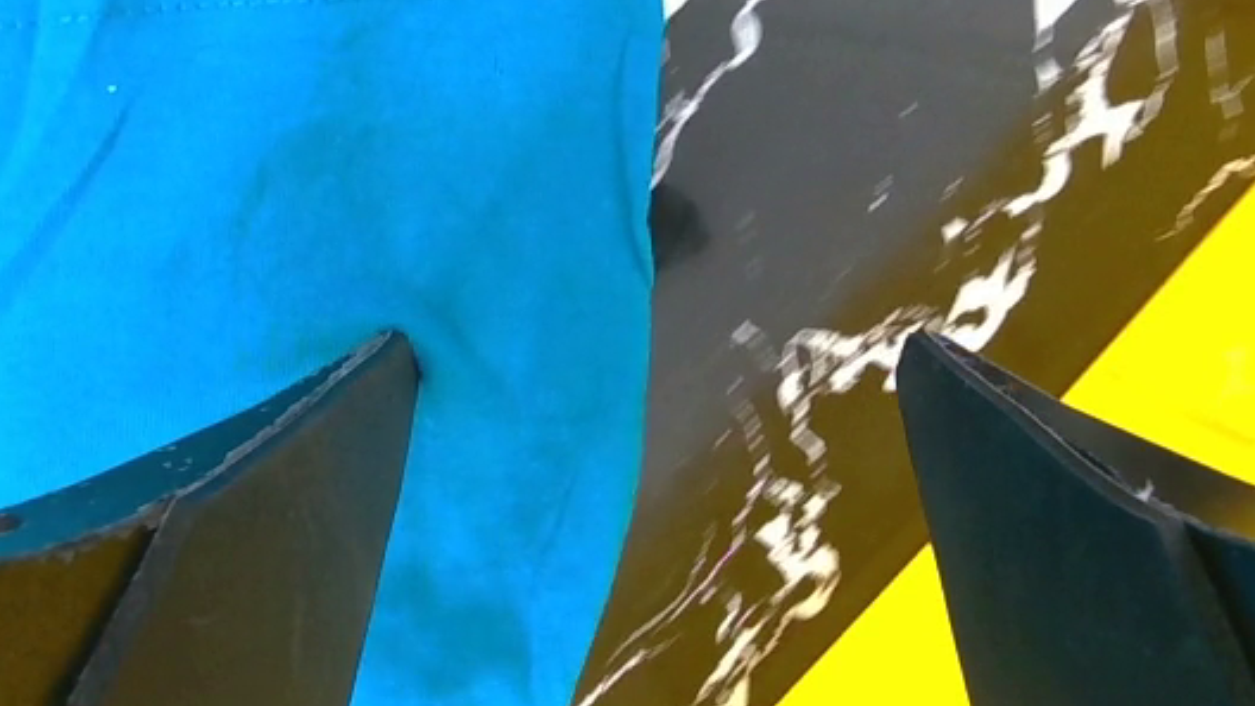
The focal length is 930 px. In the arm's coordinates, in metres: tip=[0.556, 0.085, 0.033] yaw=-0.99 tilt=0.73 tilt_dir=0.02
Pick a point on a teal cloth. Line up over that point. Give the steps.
Teal cloth: pixel (241, 110)
Where the gripper would land: (606, 315)
Error right in the image ~ -0.055 m
Error up in the image ~ 0.040 m
Image right, in the arm's axes = (cos(yaw), sin(yaw)) = (cos(-0.99), sin(-0.99)) = (0.549, -0.836)
Image up, in the arm's axes = (-sin(yaw), cos(yaw)) = (0.836, 0.549)
Move = error right * image right + error up * image up = -0.055 * (0.549, -0.836) + 0.040 * (0.836, 0.549) = (0.003, 0.068) m
Goal = tip + move = (0.556, 0.085) + (0.003, 0.068) = (0.559, 0.153) m
Distance to move = sqrt(0.003**2 + 0.068**2) = 0.068 m
Lined up before moving (within 0.02 m)? 0.068 >= 0.02, so no
